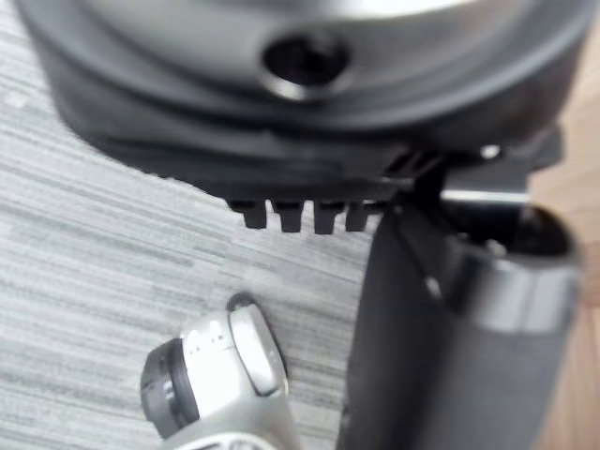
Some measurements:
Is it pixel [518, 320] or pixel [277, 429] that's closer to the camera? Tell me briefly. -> Pixel [518, 320], I think.
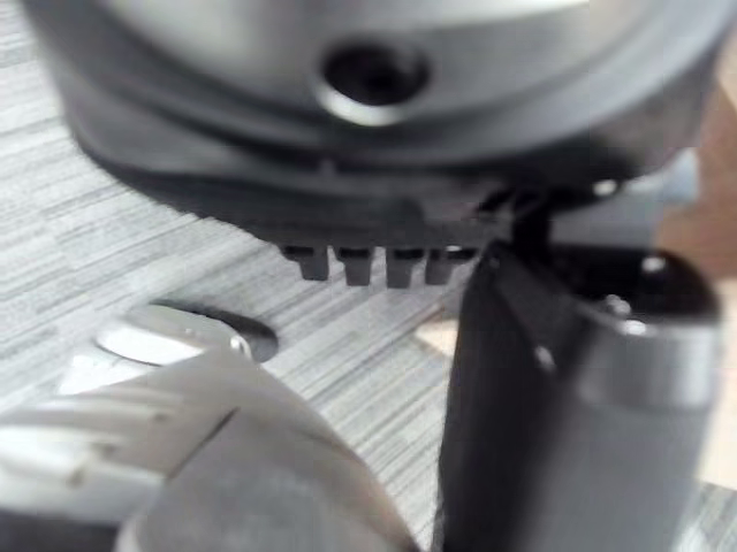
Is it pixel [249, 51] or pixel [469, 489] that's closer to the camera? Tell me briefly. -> Pixel [249, 51], I think.
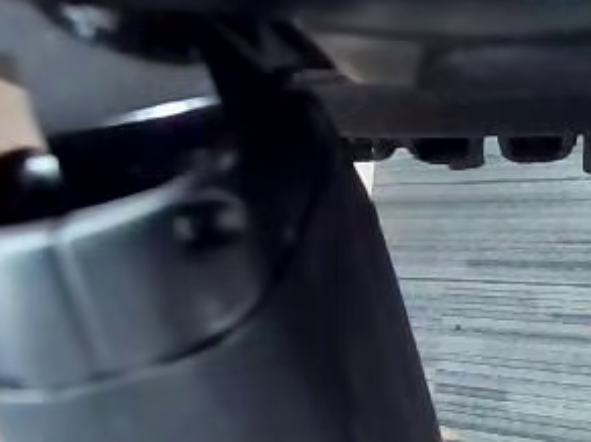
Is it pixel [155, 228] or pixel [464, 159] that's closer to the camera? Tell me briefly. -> Pixel [155, 228], I think.
